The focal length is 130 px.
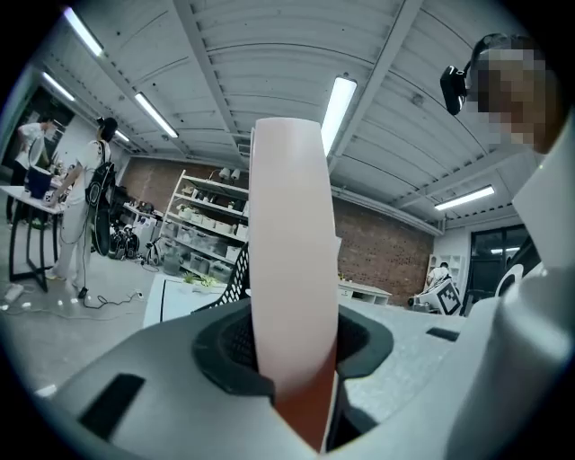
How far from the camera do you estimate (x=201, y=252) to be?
2.453 metres

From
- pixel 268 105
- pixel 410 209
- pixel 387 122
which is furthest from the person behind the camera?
pixel 410 209

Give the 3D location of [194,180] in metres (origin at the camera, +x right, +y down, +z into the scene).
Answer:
(-2.067, -1.072, 2.532)

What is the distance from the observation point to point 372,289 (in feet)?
8.202

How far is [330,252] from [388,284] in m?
4.118

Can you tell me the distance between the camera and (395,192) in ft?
8.809

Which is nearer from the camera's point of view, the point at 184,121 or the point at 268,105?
the point at 268,105

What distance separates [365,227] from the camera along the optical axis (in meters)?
3.129

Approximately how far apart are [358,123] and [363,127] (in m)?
0.323

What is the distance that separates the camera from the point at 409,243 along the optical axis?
306.6 centimetres

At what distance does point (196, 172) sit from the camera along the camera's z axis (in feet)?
10.992

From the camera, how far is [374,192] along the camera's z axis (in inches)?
120.32

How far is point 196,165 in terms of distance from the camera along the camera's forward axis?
133.21 inches

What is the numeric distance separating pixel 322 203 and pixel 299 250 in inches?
1.32

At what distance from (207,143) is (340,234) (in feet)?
13.413

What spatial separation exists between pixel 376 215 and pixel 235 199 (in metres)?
3.580

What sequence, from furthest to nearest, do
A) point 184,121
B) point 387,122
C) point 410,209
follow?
point 410,209 > point 184,121 > point 387,122

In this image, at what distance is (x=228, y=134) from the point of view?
2.136 metres

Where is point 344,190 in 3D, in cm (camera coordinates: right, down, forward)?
(121.5, -85.4, 278.6)

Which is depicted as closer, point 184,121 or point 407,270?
point 184,121

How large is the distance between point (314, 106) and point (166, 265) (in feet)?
11.843

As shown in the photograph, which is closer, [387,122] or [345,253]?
[387,122]

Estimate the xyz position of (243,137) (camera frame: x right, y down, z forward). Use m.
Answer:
(-0.973, -1.936, 2.485)
